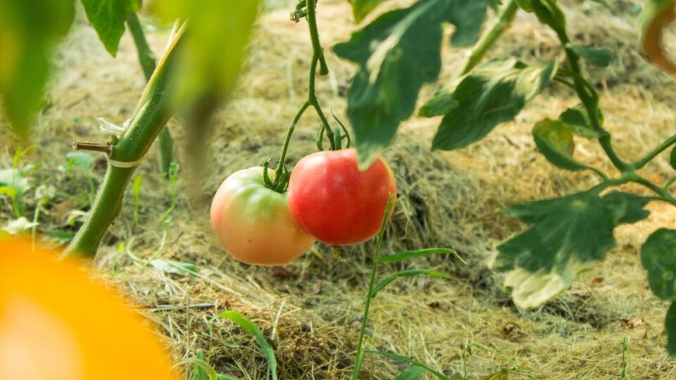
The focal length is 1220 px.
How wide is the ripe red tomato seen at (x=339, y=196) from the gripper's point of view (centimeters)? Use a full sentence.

The ripe red tomato seen at (x=339, y=196) has a width of 7 cm.

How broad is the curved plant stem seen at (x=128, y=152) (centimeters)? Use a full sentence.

For the curved plant stem seen at (x=128, y=152), the width is 2 cm.

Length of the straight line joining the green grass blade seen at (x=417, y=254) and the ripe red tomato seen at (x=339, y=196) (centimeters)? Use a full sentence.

Going straight from the green grass blade seen at (x=417, y=254) to the ripe red tomato seen at (x=339, y=196) covers 8 cm.

